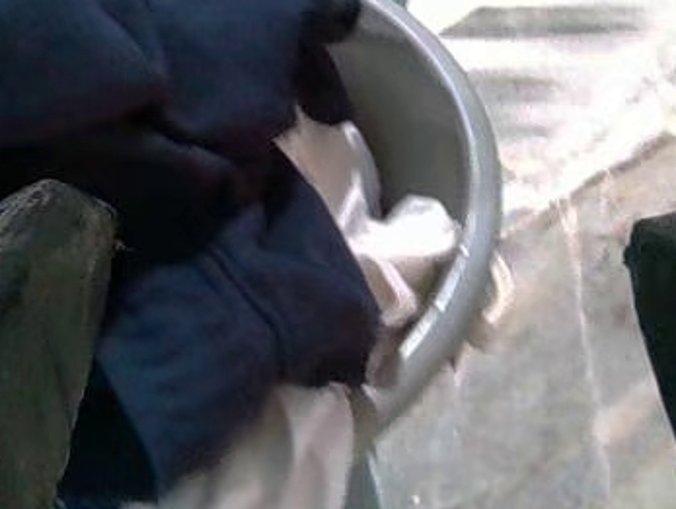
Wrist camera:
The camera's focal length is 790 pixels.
Q1. How far away does the point at <166, 164> sit from the point where this was shot?
(A) 3 inches
(B) 9 inches
(C) 16 inches
(D) 5 inches
A1. B

Q2. How far away does the point at <437, 248> sit from the point where this was shot?
(A) 1 inch
(B) 2 inches
(C) 5 inches
(D) 12 inches
A2. D

Q3. How far away does the point at <37, 502> sit from the point where this was shot?
(A) 3 inches
(B) 7 inches
A3. A

Q4. How far away does the point at <513, 371> sit from the point where this was shot?
(A) 37 inches
(B) 24 inches
A4. A

